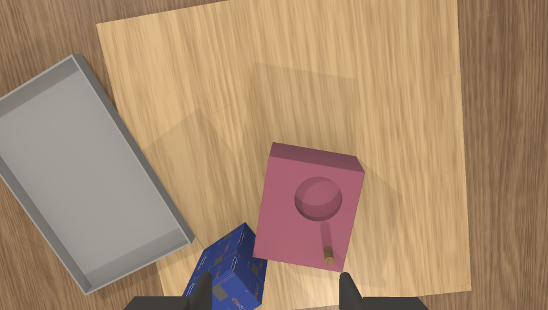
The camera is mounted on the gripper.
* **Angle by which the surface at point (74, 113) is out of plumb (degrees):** 90
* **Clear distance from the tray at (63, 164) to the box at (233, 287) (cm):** 2
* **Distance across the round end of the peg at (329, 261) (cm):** 1
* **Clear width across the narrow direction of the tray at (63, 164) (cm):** 14
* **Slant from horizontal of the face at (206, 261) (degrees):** 90
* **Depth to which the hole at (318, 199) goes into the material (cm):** 1
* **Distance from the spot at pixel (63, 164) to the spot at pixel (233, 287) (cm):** 24
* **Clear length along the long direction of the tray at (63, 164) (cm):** 23
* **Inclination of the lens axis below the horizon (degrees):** 75
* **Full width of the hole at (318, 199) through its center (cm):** 4
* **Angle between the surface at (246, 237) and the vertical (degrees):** 0
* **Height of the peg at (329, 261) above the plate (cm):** 2
